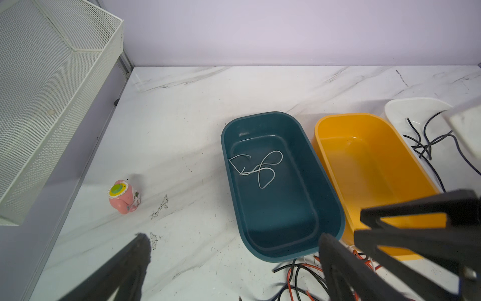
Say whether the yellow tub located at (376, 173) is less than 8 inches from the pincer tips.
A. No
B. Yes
A
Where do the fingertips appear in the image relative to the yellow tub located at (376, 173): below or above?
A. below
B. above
A
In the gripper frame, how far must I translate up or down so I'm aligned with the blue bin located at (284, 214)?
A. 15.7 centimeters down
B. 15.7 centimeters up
A
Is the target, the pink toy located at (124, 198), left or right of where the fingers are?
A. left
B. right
A
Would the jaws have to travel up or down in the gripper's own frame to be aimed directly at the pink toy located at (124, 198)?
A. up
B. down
B
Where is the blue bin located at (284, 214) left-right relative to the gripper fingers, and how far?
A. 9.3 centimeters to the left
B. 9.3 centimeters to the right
B
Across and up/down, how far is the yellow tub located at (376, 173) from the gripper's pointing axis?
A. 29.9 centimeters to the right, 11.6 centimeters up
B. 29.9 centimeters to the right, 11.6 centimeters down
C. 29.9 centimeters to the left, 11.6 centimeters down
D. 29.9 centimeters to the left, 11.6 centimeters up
B
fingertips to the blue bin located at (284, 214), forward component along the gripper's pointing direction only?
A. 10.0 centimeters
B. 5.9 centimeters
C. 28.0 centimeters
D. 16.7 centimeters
D
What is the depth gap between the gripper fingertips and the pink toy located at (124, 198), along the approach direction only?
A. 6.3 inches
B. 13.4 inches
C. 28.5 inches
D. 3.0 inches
A
